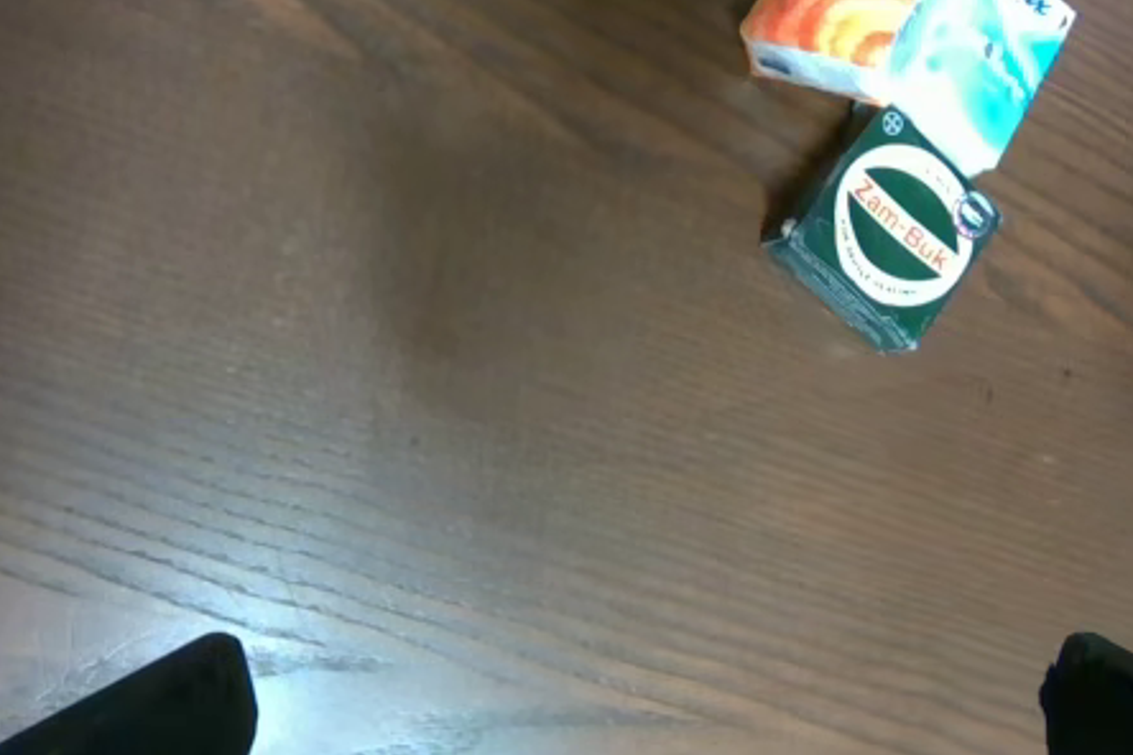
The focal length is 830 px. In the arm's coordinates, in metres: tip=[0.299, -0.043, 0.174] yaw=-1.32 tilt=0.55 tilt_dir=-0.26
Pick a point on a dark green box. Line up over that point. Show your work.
Dark green box: at (881, 238)
Spot straight below the gripper: (474, 501)
Gap right in the picture: about 0.134 m
Gap up in the picture: about 0.091 m
Picture right, in the arm's axes = (cos(yaw), sin(yaw)) = (cos(-1.32), sin(-1.32)) = (0.248, -0.969)
Picture up, in the arm's axes = (-sin(yaw), cos(yaw)) = (0.969, 0.248)
Move = gap right * picture right + gap up * picture up = 0.134 * (0.248, -0.969) + 0.091 * (0.969, 0.248) = (0.121, -0.107) m
New position = tip + move = (0.299, -0.043) + (0.121, -0.107) = (0.420, -0.150) m
Length of the move = sqrt(0.121^2 + (-0.107)^2) = 0.162 m
Already lined up (within 0.02 m)? 0.162 >= 0.02, so no
